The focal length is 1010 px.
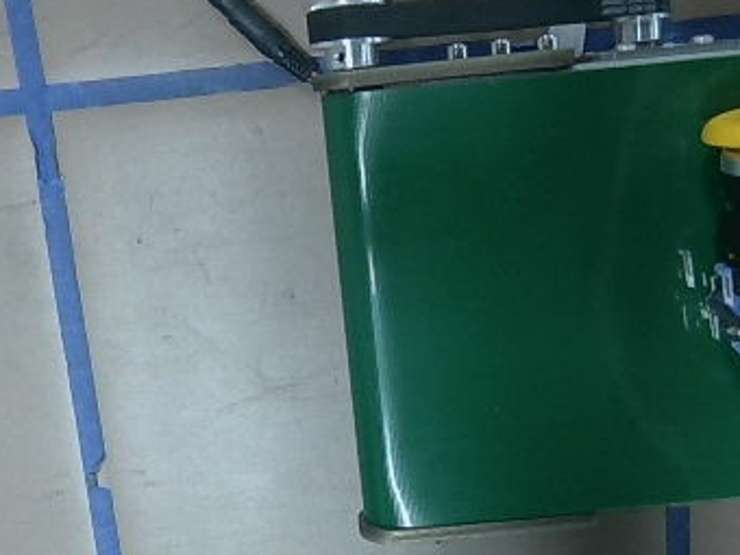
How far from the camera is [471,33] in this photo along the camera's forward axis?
32.6 centimetres

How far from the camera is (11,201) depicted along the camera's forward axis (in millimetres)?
394

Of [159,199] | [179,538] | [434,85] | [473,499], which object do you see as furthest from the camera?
[179,538]

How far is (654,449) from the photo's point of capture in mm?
342

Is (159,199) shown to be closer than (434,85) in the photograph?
No

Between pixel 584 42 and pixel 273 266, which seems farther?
pixel 273 266

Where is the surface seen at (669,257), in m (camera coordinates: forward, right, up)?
(0.332, 0.098, 0.006)

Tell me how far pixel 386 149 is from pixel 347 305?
0.175ft

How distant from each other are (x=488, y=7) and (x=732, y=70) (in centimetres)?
7.9

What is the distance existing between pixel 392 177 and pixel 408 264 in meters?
0.029

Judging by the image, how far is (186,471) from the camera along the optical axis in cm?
41.6

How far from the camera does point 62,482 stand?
1.363 ft

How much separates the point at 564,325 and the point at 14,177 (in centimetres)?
21.8

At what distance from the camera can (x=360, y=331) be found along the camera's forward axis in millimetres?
334

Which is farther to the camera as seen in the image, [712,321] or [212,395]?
[212,395]

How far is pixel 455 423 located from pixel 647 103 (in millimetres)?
120

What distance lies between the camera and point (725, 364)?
33.8 cm

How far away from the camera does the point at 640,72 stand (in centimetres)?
32.1

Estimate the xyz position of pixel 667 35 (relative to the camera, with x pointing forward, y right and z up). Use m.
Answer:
(0.387, 0.112, 0.091)

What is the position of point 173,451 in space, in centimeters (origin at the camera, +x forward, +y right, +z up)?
(41.4, -8.2, -7.2)

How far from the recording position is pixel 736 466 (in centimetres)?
34.3

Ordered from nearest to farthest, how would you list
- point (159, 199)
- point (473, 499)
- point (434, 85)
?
point (434, 85), point (473, 499), point (159, 199)

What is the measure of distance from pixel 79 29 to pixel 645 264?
0.736 feet
